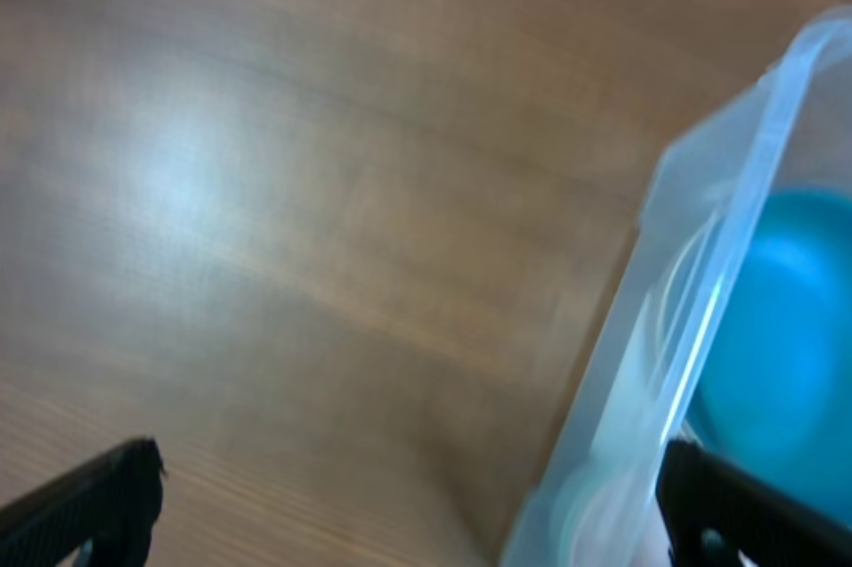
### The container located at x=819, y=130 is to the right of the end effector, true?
yes

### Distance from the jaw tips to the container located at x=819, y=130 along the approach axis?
Roughly 249 millimeters.

